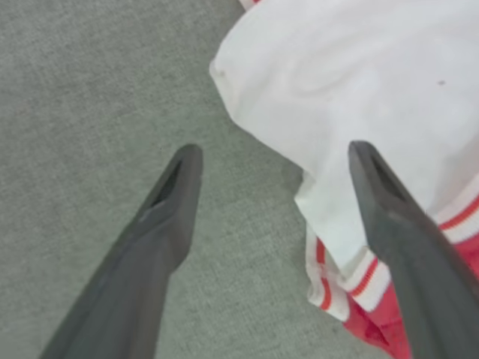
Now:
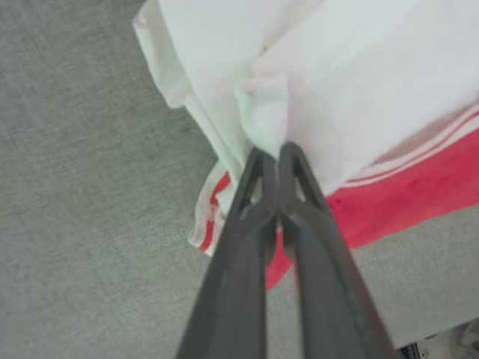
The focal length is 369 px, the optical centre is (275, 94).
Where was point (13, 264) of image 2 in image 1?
out of view
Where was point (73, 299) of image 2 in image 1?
out of view
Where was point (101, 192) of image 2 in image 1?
out of view
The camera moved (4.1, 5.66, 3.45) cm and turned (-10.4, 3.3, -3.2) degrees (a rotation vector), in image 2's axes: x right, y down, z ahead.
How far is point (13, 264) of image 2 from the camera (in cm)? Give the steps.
In image 1: out of view, so can't triangulate
Depth by eye: about 14.9 cm
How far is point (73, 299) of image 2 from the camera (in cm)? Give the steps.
In image 1: out of view, so can't triangulate
Depth by eye: about 15.7 cm
